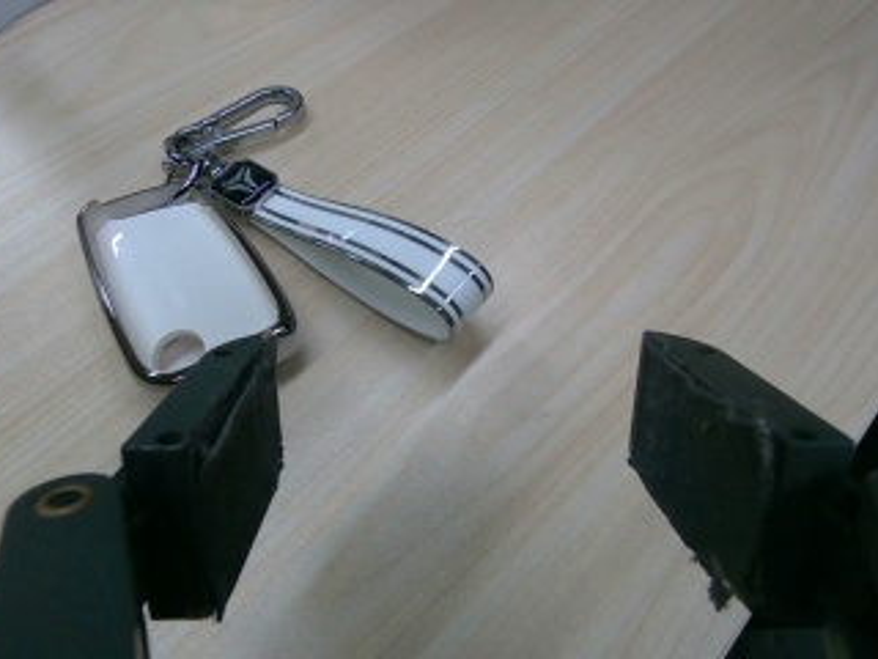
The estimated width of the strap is two centimetres.
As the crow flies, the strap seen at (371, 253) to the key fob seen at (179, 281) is five centimetres.
